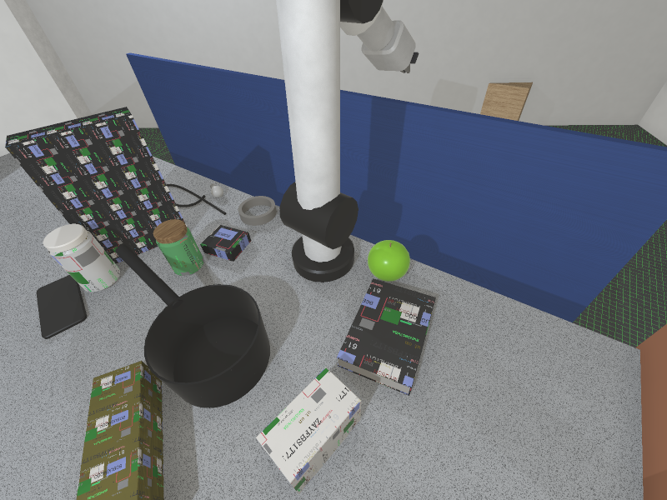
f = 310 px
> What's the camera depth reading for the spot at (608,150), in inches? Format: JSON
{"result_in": 25.1}
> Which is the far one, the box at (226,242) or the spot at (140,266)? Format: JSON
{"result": "box at (226,242)"}
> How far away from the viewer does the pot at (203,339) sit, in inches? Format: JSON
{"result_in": 22.1}
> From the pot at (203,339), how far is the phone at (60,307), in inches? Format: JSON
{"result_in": 12.6}
